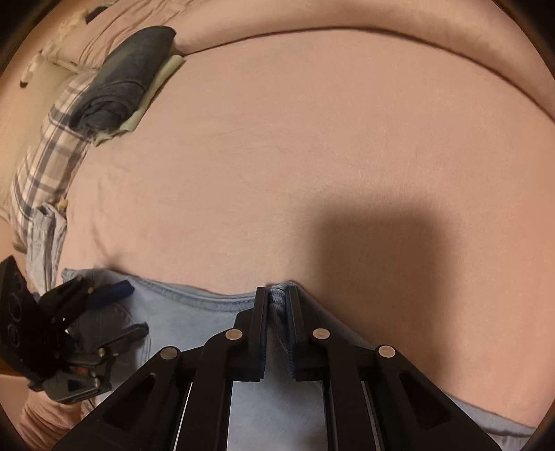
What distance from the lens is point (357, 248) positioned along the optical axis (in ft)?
0.354

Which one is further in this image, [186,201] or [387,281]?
[186,201]

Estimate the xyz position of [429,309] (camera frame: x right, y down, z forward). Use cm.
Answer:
(8.5, 4.1, 9.1)

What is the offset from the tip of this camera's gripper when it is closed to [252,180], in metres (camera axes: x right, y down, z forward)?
(-0.017, -0.072, 0.010)

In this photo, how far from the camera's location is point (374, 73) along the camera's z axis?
0.420ft

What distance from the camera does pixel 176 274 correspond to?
14.5 centimetres

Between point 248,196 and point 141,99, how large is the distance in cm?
26.2

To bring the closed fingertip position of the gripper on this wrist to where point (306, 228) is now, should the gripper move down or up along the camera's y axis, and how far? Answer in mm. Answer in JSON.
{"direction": "up", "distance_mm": 40}

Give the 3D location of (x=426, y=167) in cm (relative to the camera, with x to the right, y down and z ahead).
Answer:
(9.1, -4.0, 10.1)

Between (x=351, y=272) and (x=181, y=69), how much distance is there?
0.376m

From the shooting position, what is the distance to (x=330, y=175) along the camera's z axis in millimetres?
121

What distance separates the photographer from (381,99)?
0.395 ft

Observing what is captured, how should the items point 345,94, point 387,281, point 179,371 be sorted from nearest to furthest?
1. point 179,371
2. point 387,281
3. point 345,94

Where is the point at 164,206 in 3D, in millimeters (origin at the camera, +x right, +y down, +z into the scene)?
(-94, -24, 164)

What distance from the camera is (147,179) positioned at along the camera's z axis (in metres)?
0.185

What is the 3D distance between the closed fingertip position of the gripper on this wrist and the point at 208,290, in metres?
0.045

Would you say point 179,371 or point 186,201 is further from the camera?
point 186,201

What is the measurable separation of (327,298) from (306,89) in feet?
0.518

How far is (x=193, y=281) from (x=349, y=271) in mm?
102

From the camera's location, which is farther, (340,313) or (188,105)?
(188,105)

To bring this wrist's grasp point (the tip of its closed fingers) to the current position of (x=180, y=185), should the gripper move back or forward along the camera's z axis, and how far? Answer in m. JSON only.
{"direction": "forward", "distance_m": 0.035}

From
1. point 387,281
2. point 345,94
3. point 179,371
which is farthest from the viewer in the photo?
point 345,94

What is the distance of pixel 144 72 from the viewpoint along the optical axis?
7.77 inches

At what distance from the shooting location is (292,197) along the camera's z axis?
12.6cm

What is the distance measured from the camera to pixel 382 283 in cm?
10.2

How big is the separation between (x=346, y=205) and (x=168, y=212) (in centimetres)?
13.6

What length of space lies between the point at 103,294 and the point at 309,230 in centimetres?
18.1
